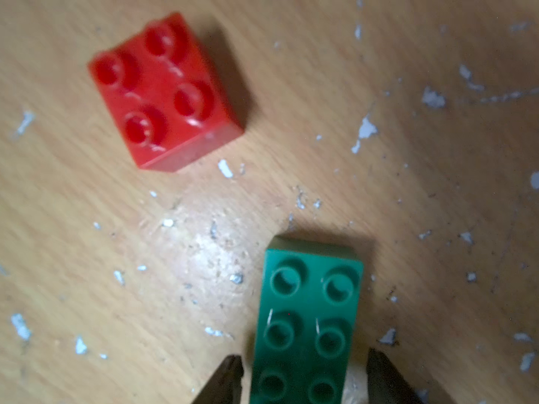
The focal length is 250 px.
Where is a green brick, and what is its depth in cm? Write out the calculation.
Position in the image: (303, 313)
Opposite edges: (255, 338), (350, 351)
Span in pixels = sqrt((350 - 255)**2 + (351 - 338)**2) = 96 px
Real span ~ 3.1 cm
Distance from the camera = focal length * real span / span in pixels = 250 * 3.1 / 96 = 8.1 cm
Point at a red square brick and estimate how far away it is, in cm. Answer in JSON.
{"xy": [162, 91], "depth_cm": 7.4}
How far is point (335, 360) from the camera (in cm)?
8.4
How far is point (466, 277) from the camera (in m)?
0.100
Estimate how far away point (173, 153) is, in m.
0.079
